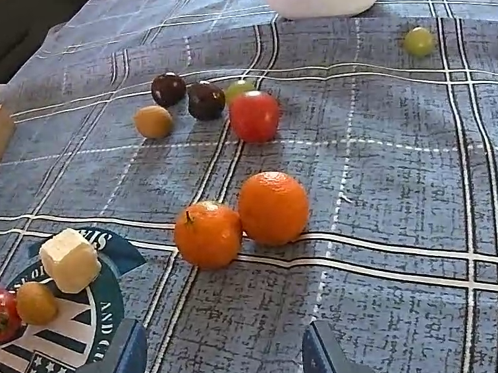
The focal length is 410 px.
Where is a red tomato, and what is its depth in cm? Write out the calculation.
Position in the image: (253, 112)
Opposite edges: (229, 116), (279, 116)
Span in pixels = 279 - 229 = 50 px
Actual span ≈ 3.1 cm
Distance from the camera = focal length * actual span / span in pixels = 410 * 3.1 / 50 = 25.4 cm
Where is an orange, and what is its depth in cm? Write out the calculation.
Position in the image: (271, 204)
Opposite edges: (273, 172), (273, 245)
Span in pixels = 245 - 172 = 73 px
Actual span ≈ 3.5 cm
Distance from the camera = focal length * actual span / span in pixels = 410 * 3.5 / 73 = 19.7 cm
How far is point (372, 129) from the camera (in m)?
0.232
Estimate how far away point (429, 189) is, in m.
0.193
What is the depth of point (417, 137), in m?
0.219
